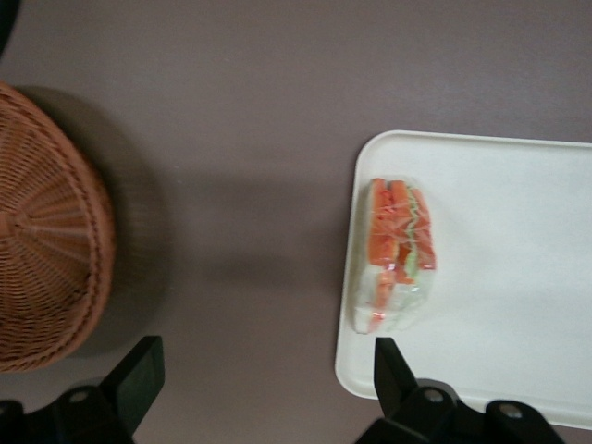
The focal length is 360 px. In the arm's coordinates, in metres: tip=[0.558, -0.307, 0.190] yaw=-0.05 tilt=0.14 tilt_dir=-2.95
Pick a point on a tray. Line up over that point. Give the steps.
Tray: at (502, 327)
Where the gripper would land: (310, 242)
Gap right in the image: about 0.184 m
Gap up in the image: about -0.081 m
Image right, in the arm's axes = (cos(yaw), sin(yaw)) = (cos(-0.05), sin(-0.05)) = (0.999, -0.050)
Image up, in the arm's axes = (-sin(yaw), cos(yaw)) = (0.050, 0.999)
Move = gap right * image right + gap up * image up = 0.184 * (0.999, -0.050) + (-0.081) * (0.050, 0.999) = (0.180, -0.090) m
Target = tip + move = (0.558, -0.307) + (0.180, -0.090) = (0.738, -0.397) m
Distance to move = sqrt(0.180^2 + (-0.090)^2) = 0.201 m
Lined up before the move (within 0.02 m)? 0.201 >= 0.02, so no
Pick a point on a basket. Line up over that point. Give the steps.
Basket: at (56, 215)
Where the gripper would land: (310, 242)
Gap right in the image: about -0.256 m
Gap up in the image: about 0.026 m
Image right, in the arm's axes = (cos(yaw), sin(yaw)) = (cos(-0.05), sin(-0.05)) = (0.999, -0.050)
Image up, in the arm's axes = (-sin(yaw), cos(yaw)) = (0.050, 0.999)
Move = gap right * image right + gap up * image up = -0.256 * (0.999, -0.050) + 0.026 * (0.050, 0.999) = (-0.254, 0.039) m
Target = tip + move = (0.558, -0.307) + (-0.254, 0.039) = (0.304, -0.268) m
Distance to move = sqrt((-0.254)^2 + 0.039^2) = 0.257 m
Lined up before the move (within 0.02 m)? 0.257 >= 0.02, so no
